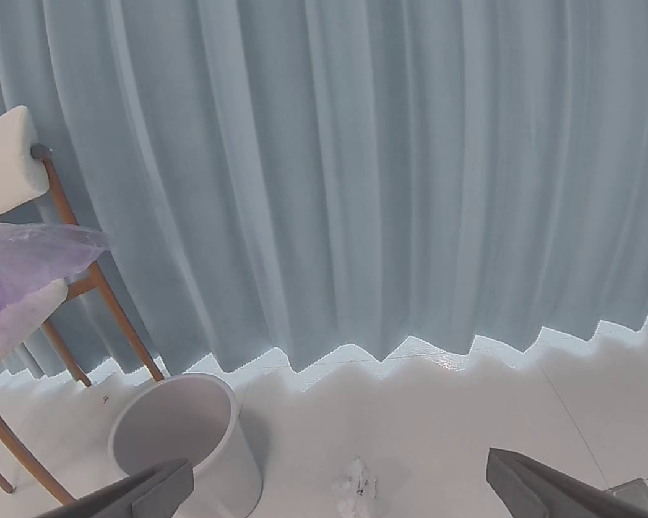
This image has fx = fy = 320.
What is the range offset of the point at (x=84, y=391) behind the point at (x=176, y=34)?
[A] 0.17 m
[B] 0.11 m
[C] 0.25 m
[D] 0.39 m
C
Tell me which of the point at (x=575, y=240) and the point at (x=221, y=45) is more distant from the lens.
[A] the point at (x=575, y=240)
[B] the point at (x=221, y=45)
A
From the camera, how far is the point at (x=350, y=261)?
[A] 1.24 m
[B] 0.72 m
B
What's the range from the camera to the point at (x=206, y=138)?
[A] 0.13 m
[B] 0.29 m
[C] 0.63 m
C
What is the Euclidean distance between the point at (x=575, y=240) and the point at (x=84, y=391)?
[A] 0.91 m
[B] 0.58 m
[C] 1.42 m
C
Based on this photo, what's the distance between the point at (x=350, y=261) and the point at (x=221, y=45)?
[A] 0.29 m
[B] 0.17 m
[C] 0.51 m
C
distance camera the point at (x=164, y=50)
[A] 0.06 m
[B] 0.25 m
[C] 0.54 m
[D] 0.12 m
C
